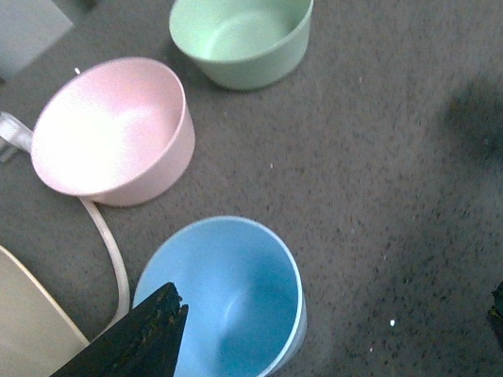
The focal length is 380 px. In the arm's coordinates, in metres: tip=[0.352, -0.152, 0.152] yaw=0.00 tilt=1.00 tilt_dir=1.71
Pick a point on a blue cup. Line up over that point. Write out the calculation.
Blue cup: at (232, 270)
Where the gripper would land: (352, 348)
Gap right in the image ~ -0.067 m
Gap up in the image ~ 0.041 m
Image right, in the arm's axes = (cos(yaw), sin(yaw)) = (cos(0.00), sin(0.00)) = (1.000, 0.000)
Image up, in the arm's axes = (-sin(yaw), cos(yaw)) = (0.000, 1.000)
Move = gap right * image right + gap up * image up = -0.067 * (1.000, 0.000) + 0.041 * (0.000, 1.000) = (-0.067, 0.041) m
Target = tip + move = (0.352, -0.152) + (-0.067, 0.041) = (0.285, -0.111) m
Distance to move = sqrt((-0.067)**2 + 0.041**2) = 0.079 m
Lined up before the move (within 0.02 m)? 0.079 >= 0.02, so no
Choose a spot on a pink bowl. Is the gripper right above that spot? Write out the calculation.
Pink bowl: at (114, 139)
Where the gripper would land: (352, 348)
Gap right in the image ~ -0.192 m
Gap up in the image ~ 0.167 m
Image right, in the arm's axes = (cos(yaw), sin(yaw)) = (cos(0.00), sin(0.00)) = (1.000, 0.000)
Image up, in the arm's axes = (-sin(yaw), cos(yaw)) = (0.000, 1.000)
Move = gap right * image right + gap up * image up = -0.192 * (1.000, 0.000) + 0.167 * (0.000, 1.000) = (-0.192, 0.167) m
Target = tip + move = (0.352, -0.152) + (-0.192, 0.167) = (0.160, 0.015) m
Distance to move = sqrt((-0.192)**2 + 0.167**2) = 0.254 m
Lined up (within 0.02 m)? 0.254 >= 0.02, so no
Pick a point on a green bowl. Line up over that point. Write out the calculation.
Green bowl: at (241, 26)
Where the gripper would land: (352, 348)
Gap right in the image ~ -0.090 m
Gap up in the image ~ 0.285 m
Image right, in the arm's axes = (cos(yaw), sin(yaw)) = (cos(0.00), sin(0.00)) = (1.000, 0.000)
Image up, in the arm's axes = (-sin(yaw), cos(yaw)) = (0.000, 1.000)
Move = gap right * image right + gap up * image up = -0.090 * (1.000, 0.000) + 0.285 * (0.000, 1.000) = (-0.090, 0.285) m
Target = tip + move = (0.352, -0.152) + (-0.090, 0.285) = (0.262, 0.133) m
Distance to move = sqrt((-0.090)**2 + 0.285**2) = 0.299 m
Lined up before the move (within 0.02 m)? 0.299 >= 0.02, so no
